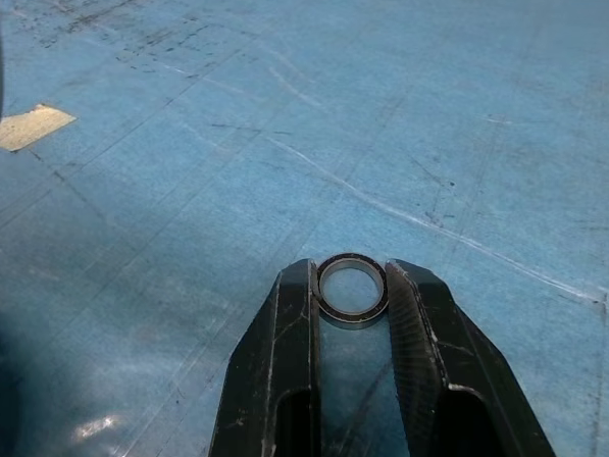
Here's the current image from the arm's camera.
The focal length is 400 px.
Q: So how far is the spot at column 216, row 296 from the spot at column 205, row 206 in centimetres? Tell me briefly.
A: approx 3.2 cm
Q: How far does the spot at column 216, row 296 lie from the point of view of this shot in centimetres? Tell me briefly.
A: Approximately 10.2 cm.
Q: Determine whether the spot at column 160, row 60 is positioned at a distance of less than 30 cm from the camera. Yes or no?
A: yes
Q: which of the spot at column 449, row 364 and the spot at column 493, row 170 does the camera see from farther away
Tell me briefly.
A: That would be the spot at column 493, row 170.
